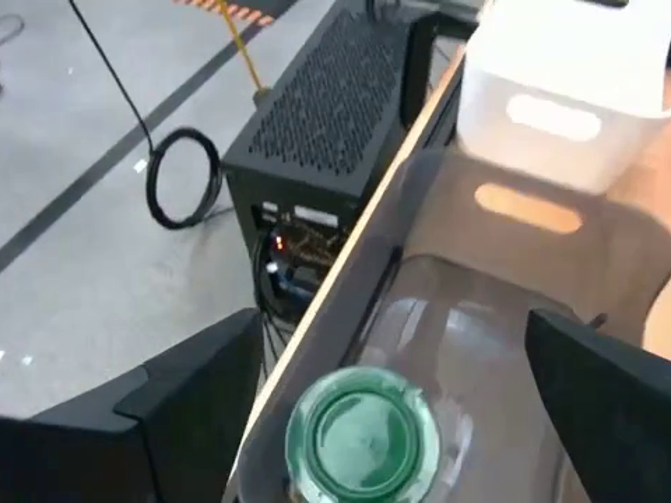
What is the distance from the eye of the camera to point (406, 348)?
26.1cm

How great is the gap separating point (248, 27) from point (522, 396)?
2.128 meters

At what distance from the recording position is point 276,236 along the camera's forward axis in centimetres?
86.4

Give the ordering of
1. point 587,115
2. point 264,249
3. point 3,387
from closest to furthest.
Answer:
1. point 587,115
2. point 264,249
3. point 3,387

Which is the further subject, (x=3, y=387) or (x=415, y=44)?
(x=3, y=387)

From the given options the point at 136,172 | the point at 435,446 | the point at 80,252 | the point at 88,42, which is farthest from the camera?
the point at 88,42

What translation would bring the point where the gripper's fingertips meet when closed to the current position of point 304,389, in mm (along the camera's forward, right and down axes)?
(68, -27, 34)

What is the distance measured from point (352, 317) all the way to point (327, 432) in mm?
112

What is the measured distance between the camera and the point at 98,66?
1.861 m

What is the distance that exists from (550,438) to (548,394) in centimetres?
16.6

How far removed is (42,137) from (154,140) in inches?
15.86

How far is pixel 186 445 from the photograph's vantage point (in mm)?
69

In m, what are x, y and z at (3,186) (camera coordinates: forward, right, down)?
(1.497, -1.074, -0.210)

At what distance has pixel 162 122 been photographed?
1652 mm

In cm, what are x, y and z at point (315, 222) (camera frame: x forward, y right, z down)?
(77.9, -3.4, -4.9)

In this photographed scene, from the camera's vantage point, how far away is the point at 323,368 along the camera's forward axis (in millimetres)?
205

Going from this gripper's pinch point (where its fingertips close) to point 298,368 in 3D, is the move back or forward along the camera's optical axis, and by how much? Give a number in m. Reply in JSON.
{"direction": "forward", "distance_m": 0.063}

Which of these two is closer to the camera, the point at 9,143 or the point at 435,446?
the point at 435,446

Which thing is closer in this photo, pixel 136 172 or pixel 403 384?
pixel 403 384

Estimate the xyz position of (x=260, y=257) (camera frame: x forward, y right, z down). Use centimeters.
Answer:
(89.3, -14.5, 1.3)

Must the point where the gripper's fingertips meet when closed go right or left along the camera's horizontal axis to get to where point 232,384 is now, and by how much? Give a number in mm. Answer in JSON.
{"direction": "left", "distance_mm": 34}

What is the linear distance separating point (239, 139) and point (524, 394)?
64.3 cm

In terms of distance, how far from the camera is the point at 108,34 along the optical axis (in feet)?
6.530

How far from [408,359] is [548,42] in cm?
29.0

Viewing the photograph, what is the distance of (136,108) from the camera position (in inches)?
66.49

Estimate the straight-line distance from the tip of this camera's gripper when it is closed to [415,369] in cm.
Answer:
15.5

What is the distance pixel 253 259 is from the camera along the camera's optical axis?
92.6cm
